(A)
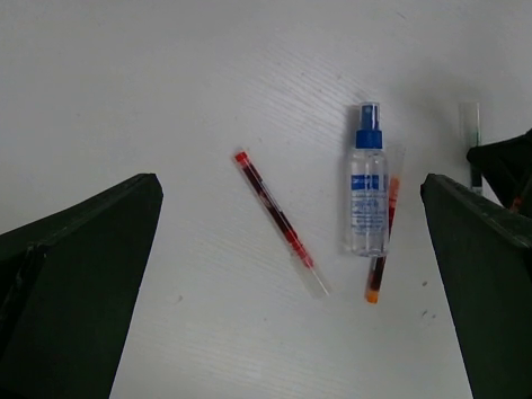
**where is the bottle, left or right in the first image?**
Right.

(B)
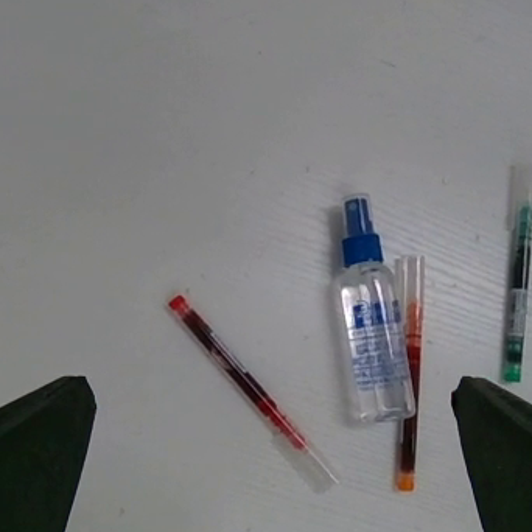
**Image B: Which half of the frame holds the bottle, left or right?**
Right.

